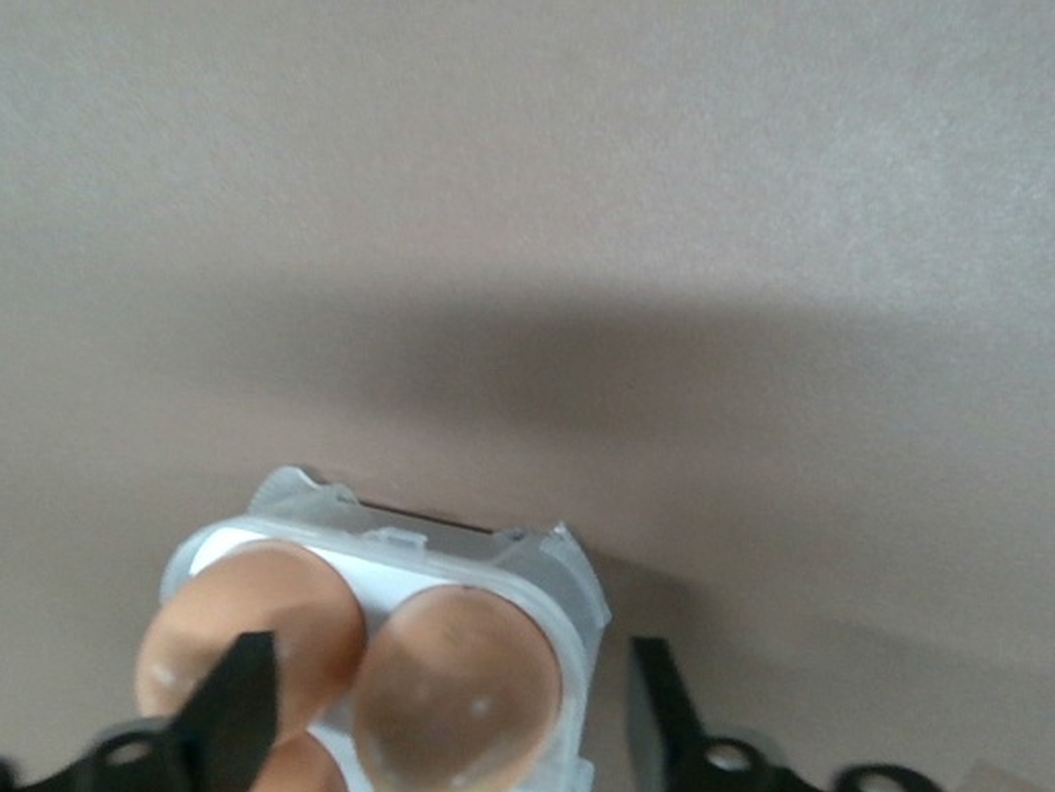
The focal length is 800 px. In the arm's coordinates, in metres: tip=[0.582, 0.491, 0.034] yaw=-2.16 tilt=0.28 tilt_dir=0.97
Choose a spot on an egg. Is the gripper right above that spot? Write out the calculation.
Egg: pixel (456, 686)
Where the gripper would land: (457, 669)
Error right in the picture ≈ 0.006 m
Error up in the picture ≈ 0.005 m (measured parallel to the ground, though from here the point appears below the landing spot)
Picture right, in the arm's axes = (cos(yaw), sin(yaw)) = (cos(-2.16), sin(-2.16)) = (-0.556, -0.831)
Picture up, in the arm's axes = (-sin(yaw), cos(yaw)) = (0.831, -0.556)
Move = error right × picture right + error up × picture up = 0.006 × (-0.556, -0.831) + 0.005 × (0.831, -0.556) = (0.001, -0.008) m
Target = tip + move = (0.582, 0.491) + (0.001, -0.008) = (0.583, 0.483) m
Length of the move = √(0.001² + (-0.008)²) = 0.008 m
Lined up (within 0.02 m)? 0.008 < 0.02, so yes
